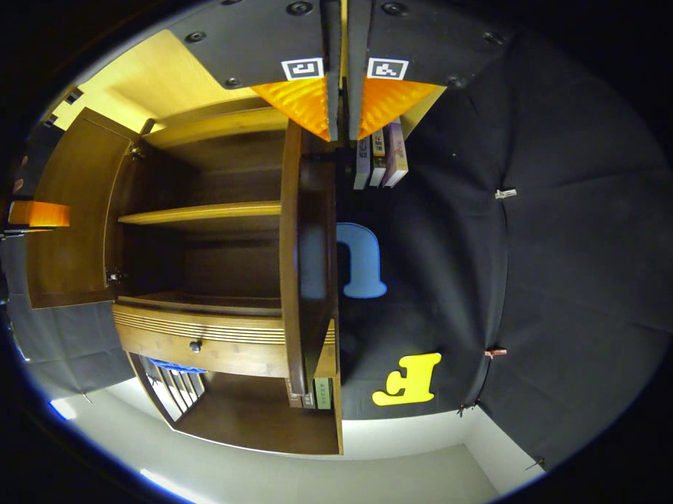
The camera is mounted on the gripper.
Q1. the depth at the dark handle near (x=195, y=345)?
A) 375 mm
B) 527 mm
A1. A) 375 mm

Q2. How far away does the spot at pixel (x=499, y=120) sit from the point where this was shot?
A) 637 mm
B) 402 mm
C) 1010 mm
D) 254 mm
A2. A) 637 mm

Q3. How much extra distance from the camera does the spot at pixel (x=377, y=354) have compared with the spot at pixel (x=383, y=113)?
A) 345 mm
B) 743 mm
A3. B) 743 mm

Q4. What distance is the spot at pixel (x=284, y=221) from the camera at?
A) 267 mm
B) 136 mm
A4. B) 136 mm

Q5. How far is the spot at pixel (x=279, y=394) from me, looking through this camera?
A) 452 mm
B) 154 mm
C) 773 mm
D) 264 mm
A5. C) 773 mm

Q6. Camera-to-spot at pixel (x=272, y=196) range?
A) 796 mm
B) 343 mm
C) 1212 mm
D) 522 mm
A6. A) 796 mm

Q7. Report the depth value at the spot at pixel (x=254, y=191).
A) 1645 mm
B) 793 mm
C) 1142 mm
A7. B) 793 mm

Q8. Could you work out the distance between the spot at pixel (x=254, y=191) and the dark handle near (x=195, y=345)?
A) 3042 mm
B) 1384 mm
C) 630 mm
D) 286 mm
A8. C) 630 mm

